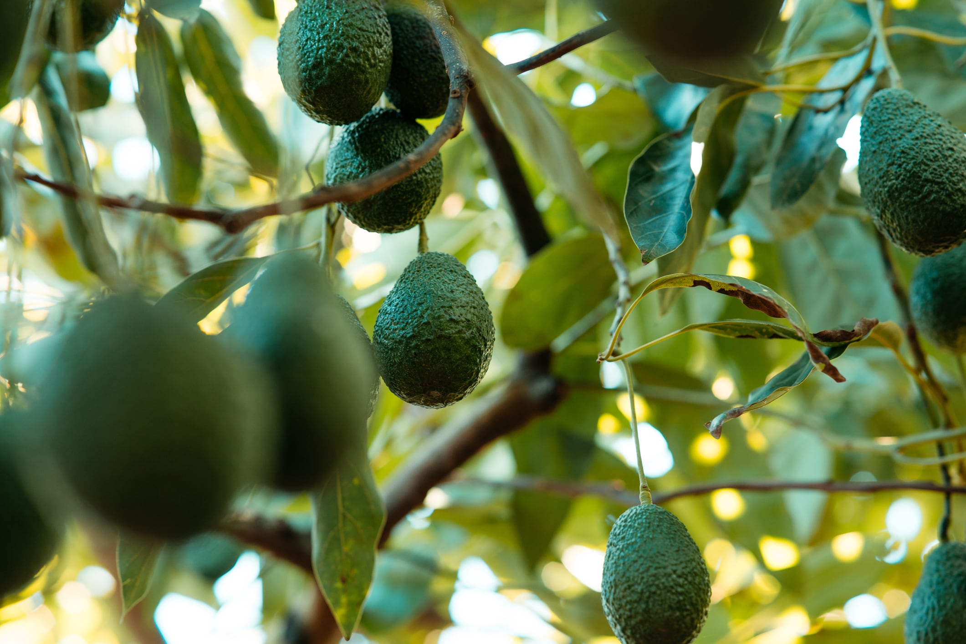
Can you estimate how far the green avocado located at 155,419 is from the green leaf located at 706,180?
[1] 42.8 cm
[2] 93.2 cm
[1] 42.8 cm
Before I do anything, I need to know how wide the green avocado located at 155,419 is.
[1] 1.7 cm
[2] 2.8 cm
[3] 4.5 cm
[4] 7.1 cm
[4] 7.1 cm
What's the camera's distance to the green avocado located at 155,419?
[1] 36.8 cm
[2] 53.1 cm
[1] 36.8 cm
